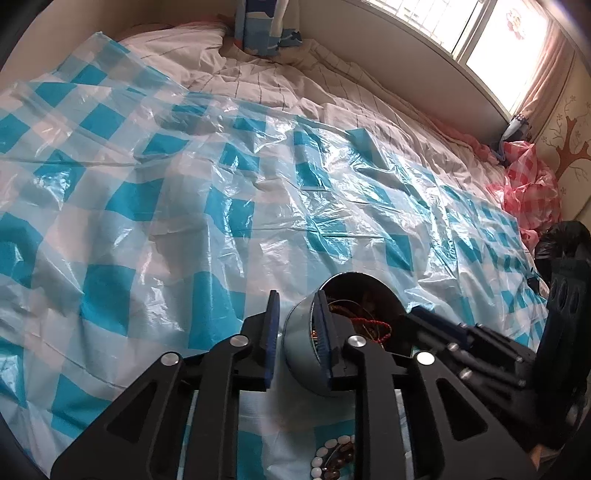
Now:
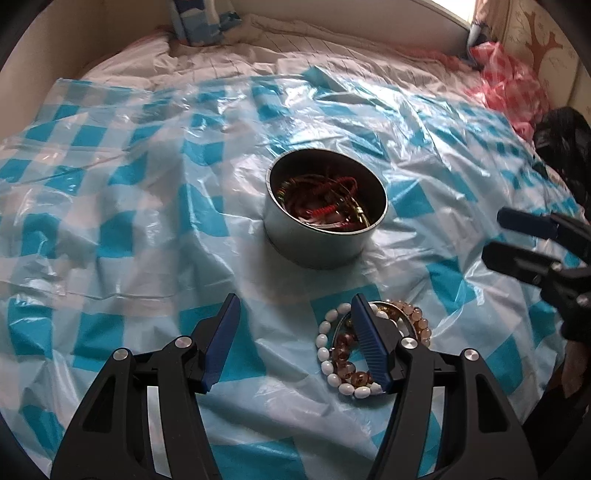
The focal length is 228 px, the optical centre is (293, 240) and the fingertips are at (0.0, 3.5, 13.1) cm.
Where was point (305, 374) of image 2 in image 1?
out of view
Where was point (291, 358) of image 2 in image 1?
[289, 476]
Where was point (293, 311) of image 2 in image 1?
[298, 436]
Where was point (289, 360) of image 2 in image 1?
[290, 479]
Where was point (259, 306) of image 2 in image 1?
[273, 440]
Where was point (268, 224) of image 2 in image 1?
[289, 344]
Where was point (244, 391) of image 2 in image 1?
out of view
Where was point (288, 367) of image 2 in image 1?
out of view
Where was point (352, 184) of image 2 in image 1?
[387, 331]
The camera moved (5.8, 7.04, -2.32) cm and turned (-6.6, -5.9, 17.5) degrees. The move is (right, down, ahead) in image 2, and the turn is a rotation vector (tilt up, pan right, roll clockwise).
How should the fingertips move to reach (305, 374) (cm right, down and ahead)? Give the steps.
In image 1: out of view, so can't triangulate
Estimated depth ≈ 12.0 cm
Right of the camera ≈ 0.7 cm
Down from the camera ≈ 8.1 cm
From the fingertips = (right, down, depth) − fingertips = (0.7, 8.1, 12.0) − (0.0, 3.5, 13.1) = (0.7, 4.6, -1.1) cm
Between the fingers? no
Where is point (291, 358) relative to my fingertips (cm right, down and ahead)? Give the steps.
In image 1: (289, 476)
Lens distortion: too large to triangulate
Estimated depth ≈ 12.8 cm
Right of the camera ≈ -0.1 cm
Down from the camera ≈ 7.3 cm
From the fingertips = (right, down, depth) − fingertips = (-0.1, 7.3, 12.8) − (0.0, 3.5, 13.1) = (-0.1, 3.8, -0.3) cm
Between the fingers? no
